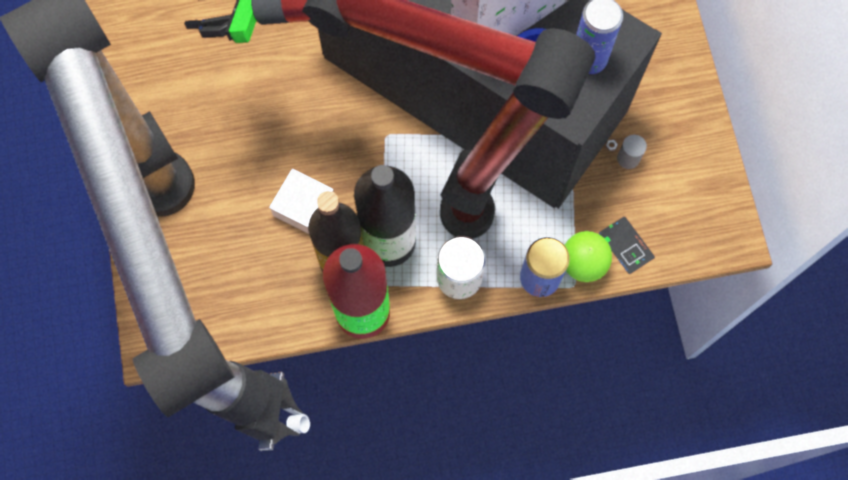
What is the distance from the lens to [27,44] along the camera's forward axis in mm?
1204

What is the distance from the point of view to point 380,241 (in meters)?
1.66

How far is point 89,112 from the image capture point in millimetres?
1234

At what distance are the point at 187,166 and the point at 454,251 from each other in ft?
1.55

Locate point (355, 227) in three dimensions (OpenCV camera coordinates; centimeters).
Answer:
(-10.0, -1.8, 160.8)

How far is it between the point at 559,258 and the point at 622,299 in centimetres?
99.4

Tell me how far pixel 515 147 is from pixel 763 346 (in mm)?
1407

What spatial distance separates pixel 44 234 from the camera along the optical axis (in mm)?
2667

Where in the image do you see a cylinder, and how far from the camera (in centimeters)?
(631, 151), 179.2 centimeters

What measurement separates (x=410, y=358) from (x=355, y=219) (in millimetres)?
1018

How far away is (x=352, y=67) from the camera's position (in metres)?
1.85

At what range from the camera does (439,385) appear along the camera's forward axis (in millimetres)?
2561

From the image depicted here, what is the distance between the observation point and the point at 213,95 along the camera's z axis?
1883 millimetres

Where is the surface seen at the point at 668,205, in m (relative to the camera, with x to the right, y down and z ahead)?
(0.404, -0.057, 1.826)

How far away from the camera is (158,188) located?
1.76 m

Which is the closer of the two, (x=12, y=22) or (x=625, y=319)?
(x=12, y=22)

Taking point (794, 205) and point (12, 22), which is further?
point (794, 205)

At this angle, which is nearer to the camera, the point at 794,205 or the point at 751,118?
the point at 794,205

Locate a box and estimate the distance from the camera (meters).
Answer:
[297,200], 1.781 meters
